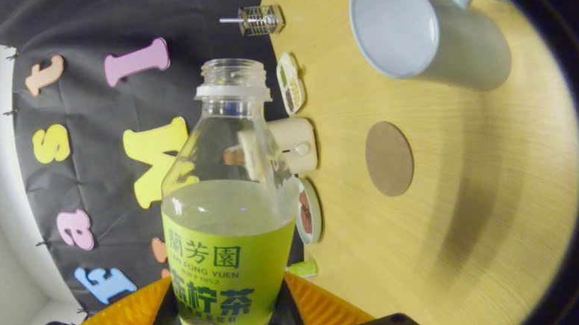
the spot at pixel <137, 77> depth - 0.74 meters
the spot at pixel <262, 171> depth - 0.09 meters
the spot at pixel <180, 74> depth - 0.77 meters
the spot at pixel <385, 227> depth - 0.38 meters
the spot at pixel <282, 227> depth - 0.09 meters
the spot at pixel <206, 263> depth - 0.08 meters
